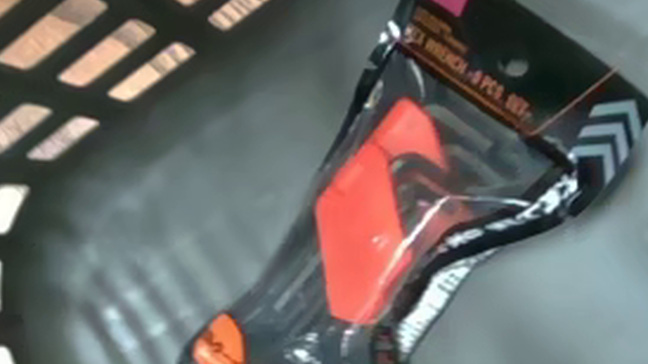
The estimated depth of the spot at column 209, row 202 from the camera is 24.6 centimeters.
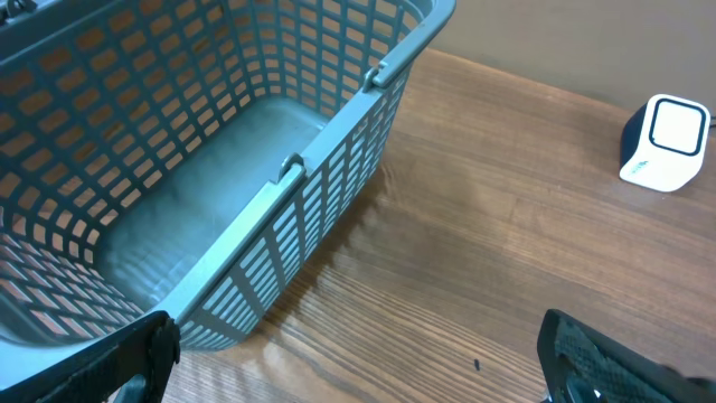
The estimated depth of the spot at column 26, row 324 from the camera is 19.6 centimeters.
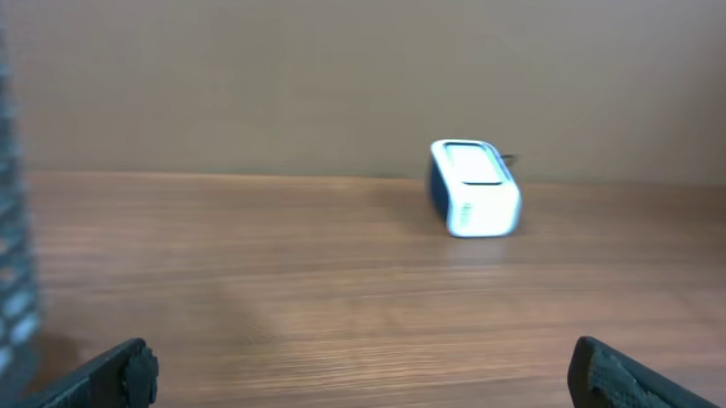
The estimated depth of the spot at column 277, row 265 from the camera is 43.4 centimeters.
